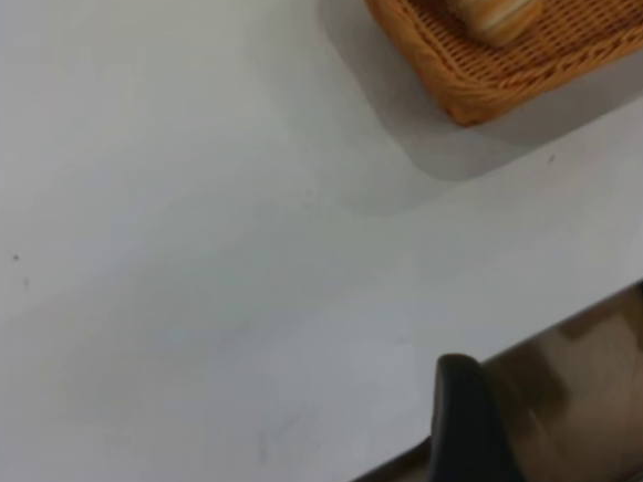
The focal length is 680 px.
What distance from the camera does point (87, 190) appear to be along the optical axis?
0.443 meters

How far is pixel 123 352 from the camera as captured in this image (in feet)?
1.284

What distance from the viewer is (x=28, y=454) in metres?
0.363

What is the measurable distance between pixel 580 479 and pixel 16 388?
3.397 feet

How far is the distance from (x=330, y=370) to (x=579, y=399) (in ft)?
3.135

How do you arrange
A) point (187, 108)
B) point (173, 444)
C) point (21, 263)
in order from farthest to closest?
point (187, 108)
point (21, 263)
point (173, 444)

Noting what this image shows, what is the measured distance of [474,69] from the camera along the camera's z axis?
1.615 feet

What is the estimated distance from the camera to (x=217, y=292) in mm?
410

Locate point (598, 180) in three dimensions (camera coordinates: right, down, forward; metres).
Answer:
(0.184, -0.040, 0.453)

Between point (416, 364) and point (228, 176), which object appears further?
point (228, 176)

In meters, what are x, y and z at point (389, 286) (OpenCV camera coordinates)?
(0.041, 0.028, 0.414)

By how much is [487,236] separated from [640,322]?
0.989 metres

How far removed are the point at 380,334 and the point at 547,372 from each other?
0.925 metres

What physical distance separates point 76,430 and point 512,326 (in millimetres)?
253

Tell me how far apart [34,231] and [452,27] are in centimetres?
32.6

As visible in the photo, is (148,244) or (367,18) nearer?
(148,244)

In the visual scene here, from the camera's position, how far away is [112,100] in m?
0.477

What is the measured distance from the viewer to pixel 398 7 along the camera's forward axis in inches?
16.01

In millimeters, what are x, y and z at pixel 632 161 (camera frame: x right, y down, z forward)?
(211, -54, 461)

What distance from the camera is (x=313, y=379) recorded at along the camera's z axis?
38.5cm

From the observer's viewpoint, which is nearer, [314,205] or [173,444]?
[173,444]

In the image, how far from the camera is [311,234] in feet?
1.411

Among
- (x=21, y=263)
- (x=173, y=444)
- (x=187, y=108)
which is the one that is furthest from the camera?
(x=187, y=108)
